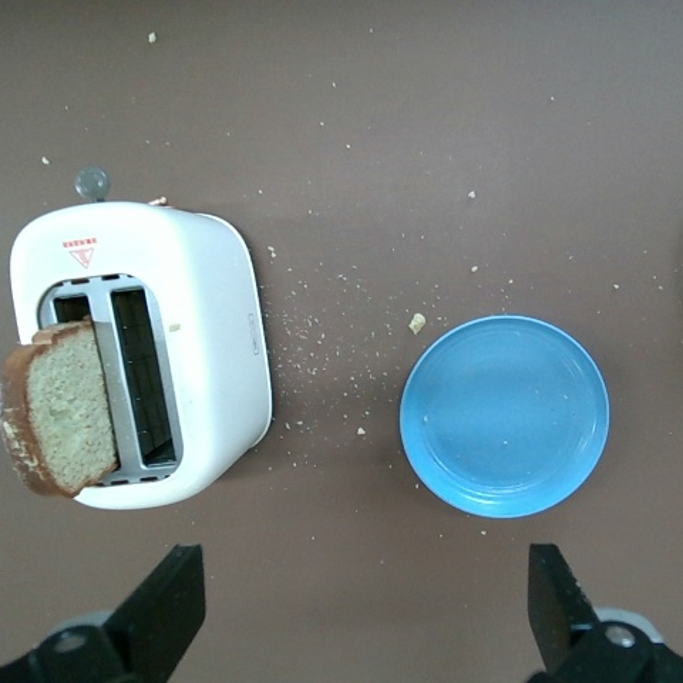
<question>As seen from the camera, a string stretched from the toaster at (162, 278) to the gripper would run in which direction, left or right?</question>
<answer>right</answer>
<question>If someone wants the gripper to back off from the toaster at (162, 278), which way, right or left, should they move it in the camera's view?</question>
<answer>right</answer>
